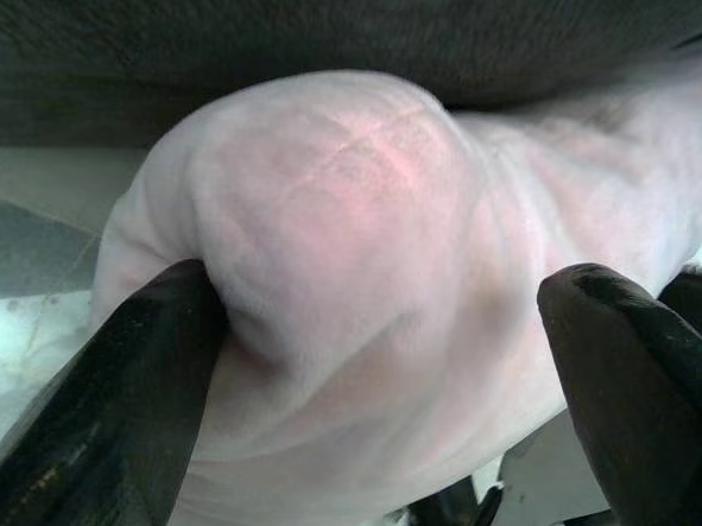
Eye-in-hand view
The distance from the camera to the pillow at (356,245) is 2.9 inches.
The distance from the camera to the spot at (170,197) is 3.2 inches.
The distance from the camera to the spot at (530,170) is 5.6 inches.
